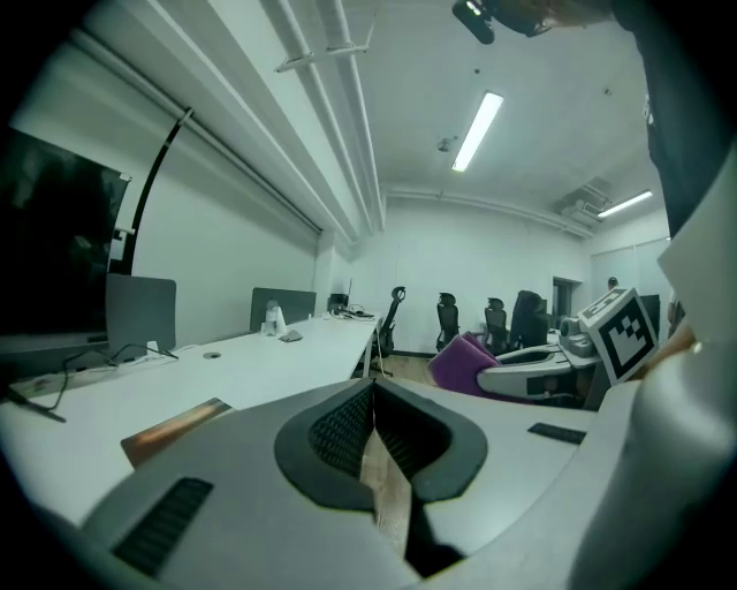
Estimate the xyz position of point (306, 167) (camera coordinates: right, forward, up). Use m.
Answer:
(-0.506, 1.167, 1.011)

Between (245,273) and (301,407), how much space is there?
4.130ft

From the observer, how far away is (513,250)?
8.962 ft

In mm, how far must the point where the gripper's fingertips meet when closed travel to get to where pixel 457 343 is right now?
120

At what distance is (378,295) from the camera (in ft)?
9.702

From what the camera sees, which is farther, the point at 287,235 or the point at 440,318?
the point at 440,318

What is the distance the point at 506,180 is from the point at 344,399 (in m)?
3.823

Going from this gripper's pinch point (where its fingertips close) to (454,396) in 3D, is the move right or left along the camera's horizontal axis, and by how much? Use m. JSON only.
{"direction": "right", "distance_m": 0.033}

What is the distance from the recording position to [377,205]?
1837 mm

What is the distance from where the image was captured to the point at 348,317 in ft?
6.107

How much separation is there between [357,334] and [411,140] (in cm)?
252.5

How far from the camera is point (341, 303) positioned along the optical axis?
2.297 m

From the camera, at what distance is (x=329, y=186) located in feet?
4.867

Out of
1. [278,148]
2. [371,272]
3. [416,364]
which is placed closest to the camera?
[278,148]

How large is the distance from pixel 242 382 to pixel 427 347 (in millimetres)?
2865

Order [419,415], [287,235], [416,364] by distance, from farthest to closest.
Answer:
[416,364] > [287,235] > [419,415]

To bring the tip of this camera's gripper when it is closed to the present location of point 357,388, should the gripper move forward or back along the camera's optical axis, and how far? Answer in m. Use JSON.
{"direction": "back", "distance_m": 0.025}

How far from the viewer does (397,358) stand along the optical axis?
2.787m

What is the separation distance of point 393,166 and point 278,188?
6.707 feet

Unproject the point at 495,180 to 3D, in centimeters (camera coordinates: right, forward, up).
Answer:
(219.8, 233.4, 199.4)

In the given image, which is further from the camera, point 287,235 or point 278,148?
point 287,235

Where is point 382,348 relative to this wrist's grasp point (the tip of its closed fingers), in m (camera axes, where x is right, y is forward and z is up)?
(0.132, 1.756, -0.552)

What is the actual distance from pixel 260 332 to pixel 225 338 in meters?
0.298

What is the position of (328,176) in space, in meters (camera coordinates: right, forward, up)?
(-0.386, 1.421, 1.093)

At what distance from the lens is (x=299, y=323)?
1274 mm

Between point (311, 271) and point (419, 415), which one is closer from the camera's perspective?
point (419, 415)

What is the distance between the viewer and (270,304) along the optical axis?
0.859 metres
